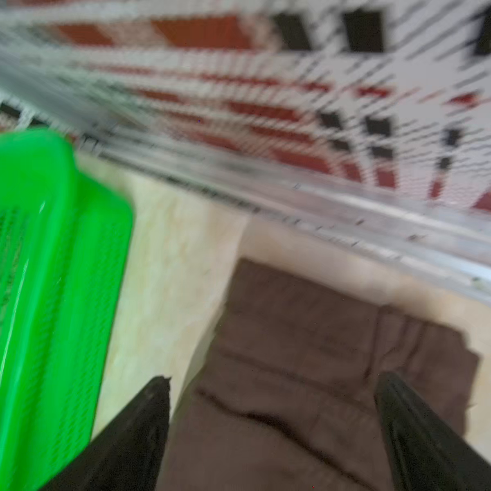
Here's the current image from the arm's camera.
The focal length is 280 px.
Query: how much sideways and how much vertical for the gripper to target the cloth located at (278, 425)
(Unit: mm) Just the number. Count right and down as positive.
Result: [+5, +125]
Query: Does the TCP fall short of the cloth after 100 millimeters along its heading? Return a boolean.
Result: False
